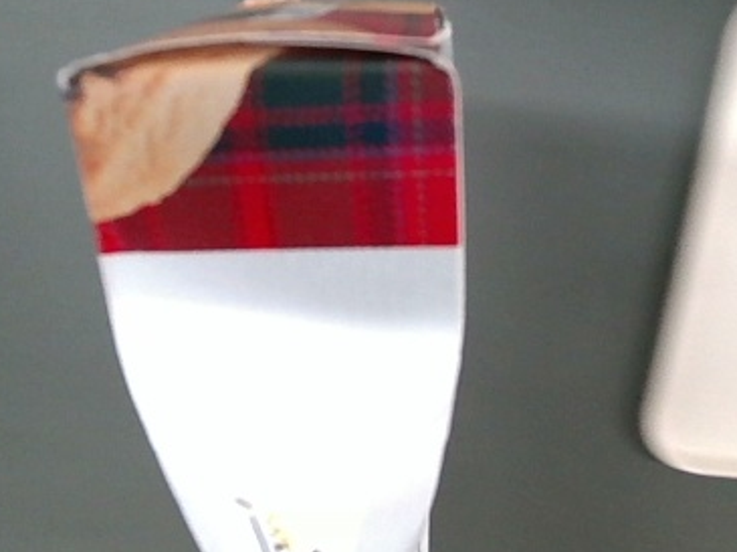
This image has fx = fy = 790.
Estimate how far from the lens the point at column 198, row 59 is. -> Approximately 3 in.
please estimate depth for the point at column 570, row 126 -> Approximately 15 in.
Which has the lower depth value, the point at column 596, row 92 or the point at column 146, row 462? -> The point at column 596, row 92.
